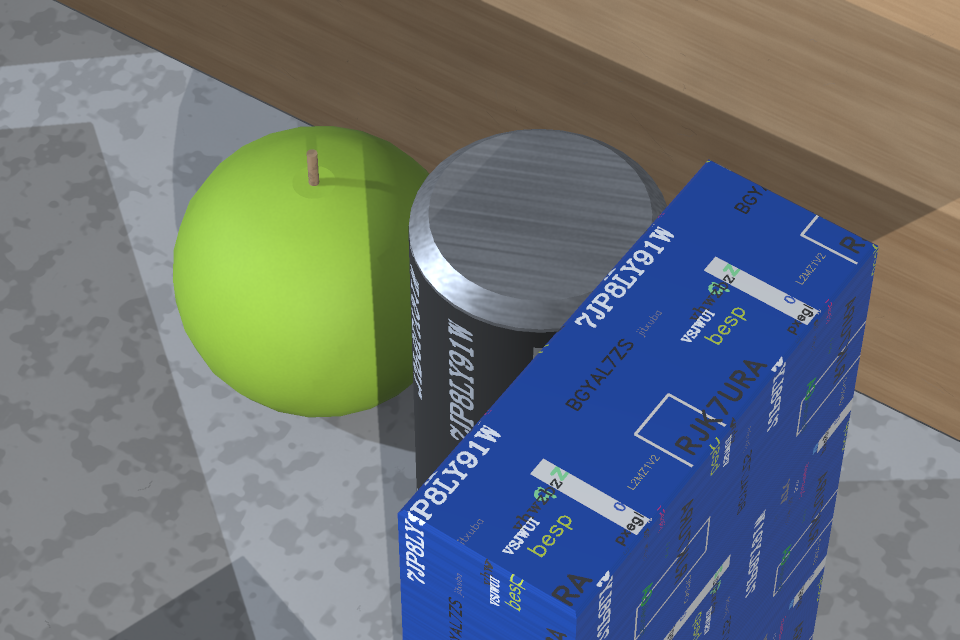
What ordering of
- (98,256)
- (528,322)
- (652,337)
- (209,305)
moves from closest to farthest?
(652,337) → (528,322) → (209,305) → (98,256)

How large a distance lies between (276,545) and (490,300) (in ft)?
0.478

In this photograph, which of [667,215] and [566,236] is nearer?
[667,215]

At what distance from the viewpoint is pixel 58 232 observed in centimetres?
74.8

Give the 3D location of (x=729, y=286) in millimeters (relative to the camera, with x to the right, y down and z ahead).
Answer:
(44, -6, 503)

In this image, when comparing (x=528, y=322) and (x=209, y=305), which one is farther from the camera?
(x=209, y=305)

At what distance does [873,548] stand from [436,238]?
0.556 feet

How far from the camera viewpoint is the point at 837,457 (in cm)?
55.7

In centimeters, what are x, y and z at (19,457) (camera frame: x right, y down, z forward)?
(-11.3, 3.4, 70.4)

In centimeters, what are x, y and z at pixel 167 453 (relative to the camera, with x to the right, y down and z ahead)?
(-7.7, 3.3, 70.4)

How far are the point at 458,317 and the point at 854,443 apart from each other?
6.71 inches

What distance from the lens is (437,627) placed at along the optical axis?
49.3 centimetres

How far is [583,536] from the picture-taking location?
470mm

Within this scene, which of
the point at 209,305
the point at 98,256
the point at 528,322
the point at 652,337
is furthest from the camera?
the point at 98,256

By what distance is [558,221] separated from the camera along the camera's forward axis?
575mm

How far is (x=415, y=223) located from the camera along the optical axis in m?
0.578

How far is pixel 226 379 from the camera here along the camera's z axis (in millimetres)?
689

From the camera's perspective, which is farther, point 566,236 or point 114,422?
point 114,422

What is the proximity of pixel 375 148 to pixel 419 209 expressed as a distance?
4.25 inches

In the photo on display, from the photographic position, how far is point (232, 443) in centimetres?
70.6

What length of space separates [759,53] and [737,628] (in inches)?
26.72

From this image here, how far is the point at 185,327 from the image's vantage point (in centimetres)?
69.0

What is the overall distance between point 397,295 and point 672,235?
0.549 feet
